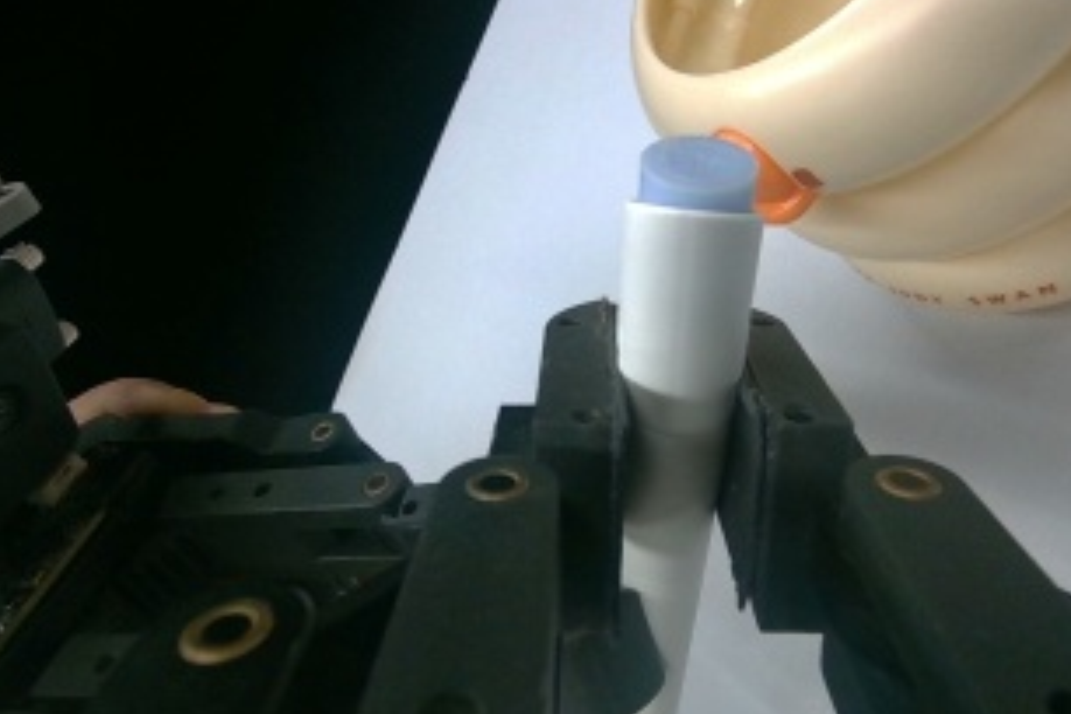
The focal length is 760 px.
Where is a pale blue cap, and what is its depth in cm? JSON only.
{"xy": [694, 180], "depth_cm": 7.9}
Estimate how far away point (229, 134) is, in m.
0.98
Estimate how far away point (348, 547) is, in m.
0.14
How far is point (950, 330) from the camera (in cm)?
18.8
